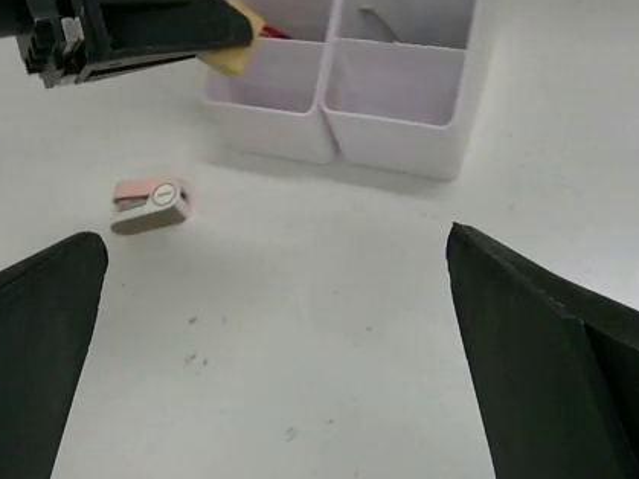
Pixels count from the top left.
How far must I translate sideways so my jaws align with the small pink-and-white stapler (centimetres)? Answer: left by 10.9 cm
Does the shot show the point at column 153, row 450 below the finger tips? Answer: yes
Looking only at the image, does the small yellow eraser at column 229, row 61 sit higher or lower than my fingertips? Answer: higher
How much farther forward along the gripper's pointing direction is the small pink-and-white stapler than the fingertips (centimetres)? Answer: roughly 20.0 cm
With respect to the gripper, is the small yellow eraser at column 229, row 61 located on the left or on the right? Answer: left
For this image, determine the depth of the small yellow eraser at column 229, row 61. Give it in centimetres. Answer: roughly 29.3 cm
